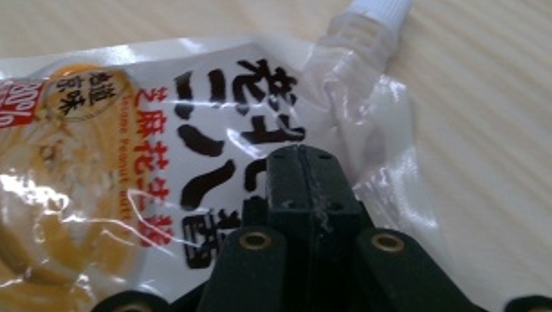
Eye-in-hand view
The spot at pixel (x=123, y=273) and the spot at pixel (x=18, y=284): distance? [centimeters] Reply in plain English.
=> Between the spot at pixel (x=123, y=273) and the spot at pixel (x=18, y=284), the distance is 2.2 centimeters.
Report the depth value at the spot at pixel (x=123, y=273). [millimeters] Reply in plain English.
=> From the lens, the spot at pixel (x=123, y=273) is about 85 millimeters away.
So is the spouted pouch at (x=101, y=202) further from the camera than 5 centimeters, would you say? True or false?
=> True.
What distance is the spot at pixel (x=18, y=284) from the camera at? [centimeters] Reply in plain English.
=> The spot at pixel (x=18, y=284) has a depth from the camera of 8.1 centimeters.
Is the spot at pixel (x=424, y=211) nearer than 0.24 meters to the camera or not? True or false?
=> True.
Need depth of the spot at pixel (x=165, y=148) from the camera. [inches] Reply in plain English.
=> The spot at pixel (x=165, y=148) lies at roughly 3.5 inches from the camera.
